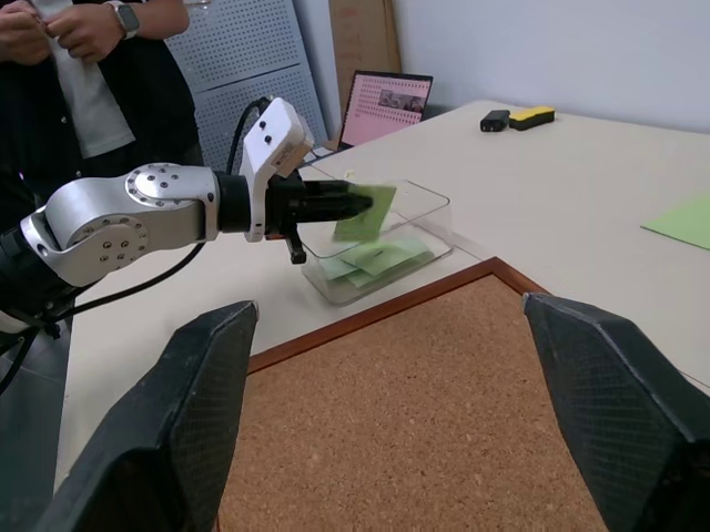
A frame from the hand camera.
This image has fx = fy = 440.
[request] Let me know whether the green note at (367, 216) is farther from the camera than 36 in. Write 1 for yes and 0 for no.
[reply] 0
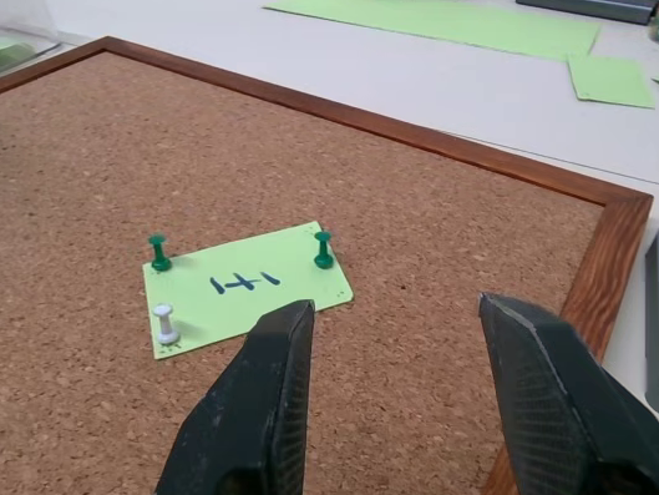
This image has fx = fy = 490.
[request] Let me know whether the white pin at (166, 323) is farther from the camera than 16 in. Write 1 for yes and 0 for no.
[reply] 0
